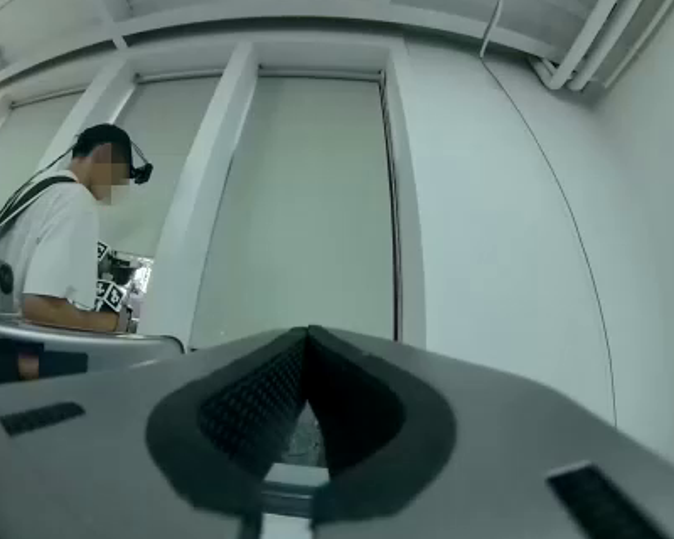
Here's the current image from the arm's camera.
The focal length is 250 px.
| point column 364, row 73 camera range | 114.7 centimetres |
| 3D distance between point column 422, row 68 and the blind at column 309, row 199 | 89.9 centimetres |
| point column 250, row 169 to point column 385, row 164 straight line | 59.4 centimetres |
